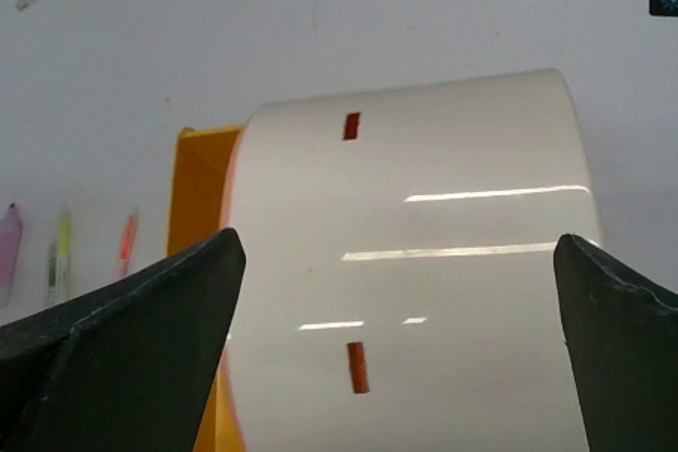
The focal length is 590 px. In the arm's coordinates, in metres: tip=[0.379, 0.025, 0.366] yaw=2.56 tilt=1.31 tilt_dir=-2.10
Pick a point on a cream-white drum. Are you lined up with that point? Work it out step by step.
Cream-white drum: pixel (399, 216)
Going straight down, the gripper lands at: (450, 321)
Offset right in the picture ≈ -0.021 m
Offset up in the picture ≈ 0.044 m
Picture right, in the arm's axes = (cos(yaw), sin(yaw)) = (cos(2.56), sin(2.56)) = (-0.836, 0.549)
Picture up, in the arm's axes = (-sin(yaw), cos(yaw)) = (-0.549, -0.836)
Move = offset right × picture right + offset up × picture up = -0.021 × (-0.836, 0.549) + 0.044 × (-0.549, -0.836) = (-0.007, -0.048) m
Goal = tip + move = (0.379, 0.025) + (-0.007, -0.048) = (0.372, -0.023) m
Distance to move = √((-0.007)² + (-0.048)²) = 0.049 m
Lined up (within 0.02 m)? 0.049 ≥ 0.02, so no
